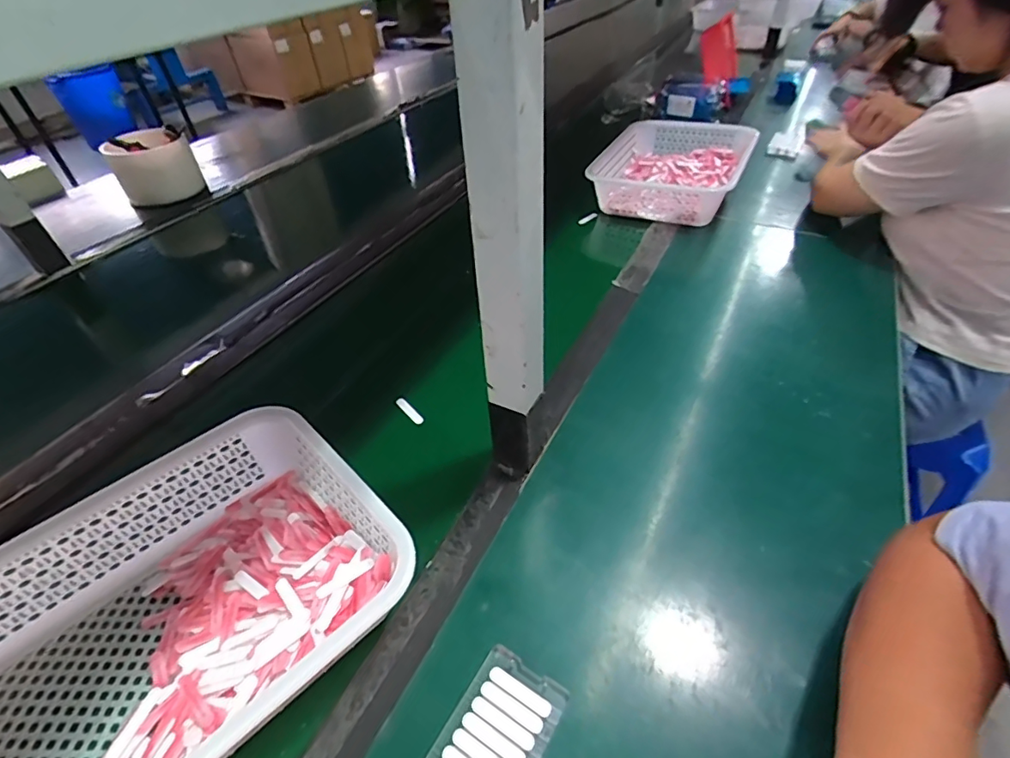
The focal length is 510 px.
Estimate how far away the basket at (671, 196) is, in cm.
104.5
